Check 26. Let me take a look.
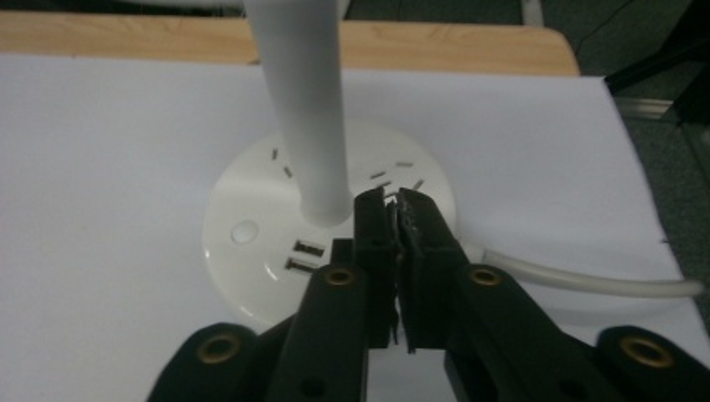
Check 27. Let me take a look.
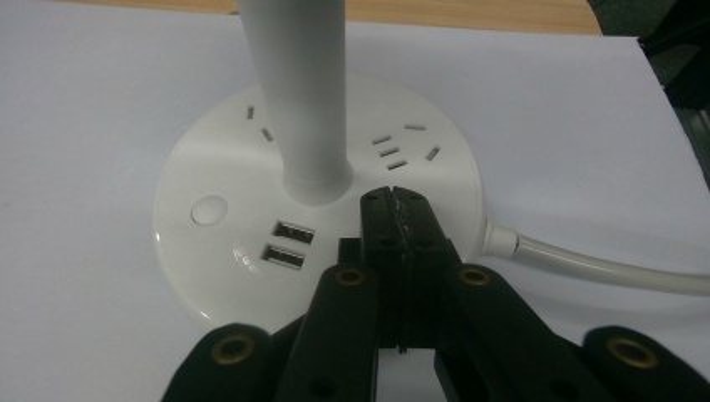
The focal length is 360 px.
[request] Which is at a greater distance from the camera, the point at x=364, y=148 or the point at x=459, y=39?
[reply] That's the point at x=459, y=39.
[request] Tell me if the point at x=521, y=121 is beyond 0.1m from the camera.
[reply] Yes
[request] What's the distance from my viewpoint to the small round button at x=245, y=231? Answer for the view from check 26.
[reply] Estimated at 0.162m.
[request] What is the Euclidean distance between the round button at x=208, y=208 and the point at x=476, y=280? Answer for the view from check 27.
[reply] Around 0.091m, point to point.
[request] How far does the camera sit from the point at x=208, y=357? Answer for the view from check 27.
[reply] Estimated at 0.056m.
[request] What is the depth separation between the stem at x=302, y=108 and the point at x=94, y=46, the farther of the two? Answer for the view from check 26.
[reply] The point at x=94, y=46 is farther by 0.227m.
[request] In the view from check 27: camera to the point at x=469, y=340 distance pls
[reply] Roughly 0.063m from the viewpoint.
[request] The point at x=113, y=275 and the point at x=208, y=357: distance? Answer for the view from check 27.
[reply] About 0.113m.
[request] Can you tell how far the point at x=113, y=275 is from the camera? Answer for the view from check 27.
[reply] Approximately 0.143m.
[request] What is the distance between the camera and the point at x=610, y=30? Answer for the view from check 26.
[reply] About 1.356m from the camera.
